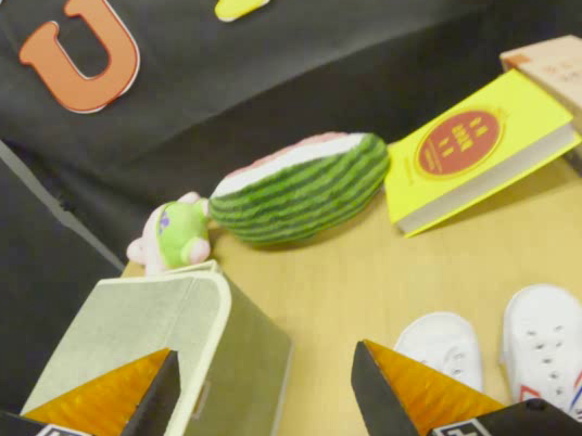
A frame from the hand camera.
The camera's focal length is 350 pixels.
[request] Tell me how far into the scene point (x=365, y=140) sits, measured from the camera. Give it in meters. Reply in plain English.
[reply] Seen from the camera, point (x=365, y=140) lies at a depth of 0.500 m.
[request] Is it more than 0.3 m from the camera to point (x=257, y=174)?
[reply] yes
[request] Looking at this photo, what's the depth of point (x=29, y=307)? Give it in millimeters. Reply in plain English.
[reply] The camera sees point (x=29, y=307) at a depth of 796 mm.
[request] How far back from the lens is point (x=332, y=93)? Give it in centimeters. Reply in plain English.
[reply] In camera coordinates, point (x=332, y=93) has a depth of 63.7 cm.
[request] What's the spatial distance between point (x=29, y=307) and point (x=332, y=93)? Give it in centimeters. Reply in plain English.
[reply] Going straight from point (x=29, y=307) to point (x=332, y=93) covers 105.3 cm.
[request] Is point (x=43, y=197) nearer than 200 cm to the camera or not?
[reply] yes
